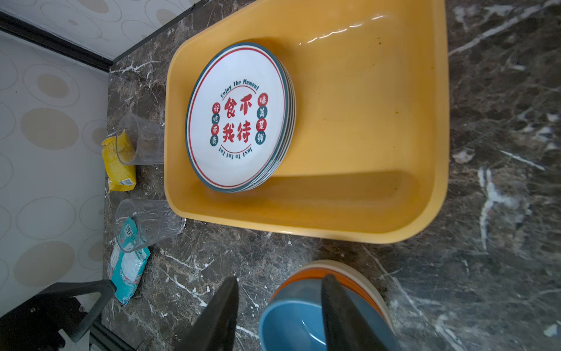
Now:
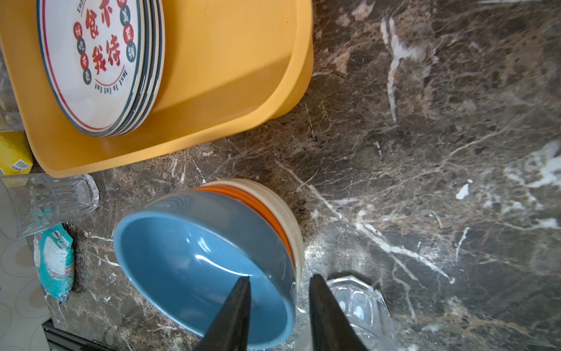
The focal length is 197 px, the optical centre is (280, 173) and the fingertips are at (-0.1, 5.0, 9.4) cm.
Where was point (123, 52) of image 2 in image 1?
[253, 135]
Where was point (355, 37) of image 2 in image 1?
[453, 174]
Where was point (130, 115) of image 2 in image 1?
[252, 185]
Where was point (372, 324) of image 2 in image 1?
out of view
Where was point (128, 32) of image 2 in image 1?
[261, 123]
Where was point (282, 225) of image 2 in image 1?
[384, 315]
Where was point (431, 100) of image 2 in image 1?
[522, 242]
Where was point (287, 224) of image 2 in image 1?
[386, 314]
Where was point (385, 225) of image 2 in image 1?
[467, 336]
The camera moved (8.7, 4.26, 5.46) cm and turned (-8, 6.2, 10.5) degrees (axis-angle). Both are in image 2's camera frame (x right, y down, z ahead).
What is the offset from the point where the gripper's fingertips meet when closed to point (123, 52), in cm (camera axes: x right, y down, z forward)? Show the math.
In image 1: (253, 135)
Lens distortion: small
Without the rotation = (253, 135) rotated by (8, -6.2, -10.5) degrees = (220, 112)
Shift in x = 220 - 123 = 97 px
Pixels from centre = 220 - 280 = -60 px
Depth = (focal length * move right - pixels from centre * move ahead) / shift = (197 * 8.7 - (-60) * 5.46) / 97 = (1713.9 - (-327.6)) / 97 = 2041.5 / 97 = 21.0 cm
Right of the camera ~ -16.8 cm
Down from the camera ~ -12.2 cm
Offset = (right, down, depth) - fingertips = (-16.8, -12.2, 21.0) - (-0.1, 5.0, 9.4) = (-16.7, -17.2, 11.6) cm
Between the fingers? no
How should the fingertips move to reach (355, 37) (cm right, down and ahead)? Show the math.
In image 1: (453, 174)
Lens distortion: small, but non-square pixels can throw off triangulation
Depth ~ 15.4 cm
Right of the camera ~ 5.8 cm
Down from the camera ~ -10.0 cm
Offset = (right, down, depth) - fingertips = (5.8, -10.0, 15.4) - (-0.1, 5.0, 9.4) = (5.9, -15.0, 6.0) cm
Between the fingers? no
